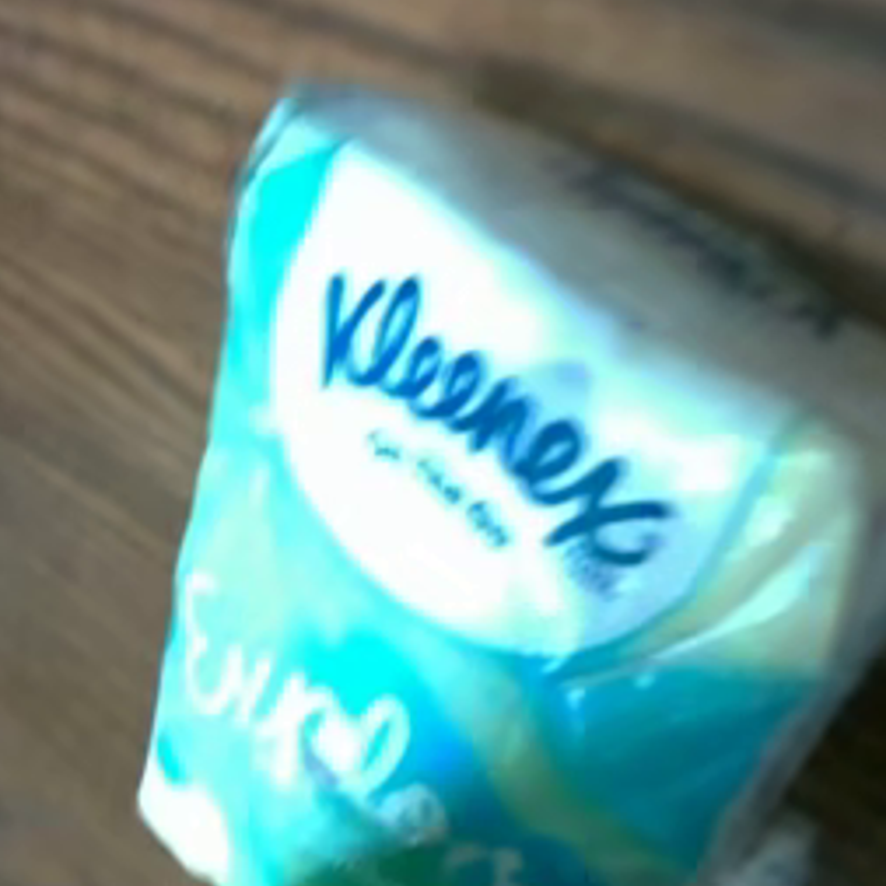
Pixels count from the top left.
1. The bag — how wide is it in reality, in inches? Answer in a sentence.
The bag measures 1.9 in across.
2. How far does the bag lie from the point of view of this shot, in inches? Answer in a sentence.
The picture puts the bag at a depth of 2.7 in.
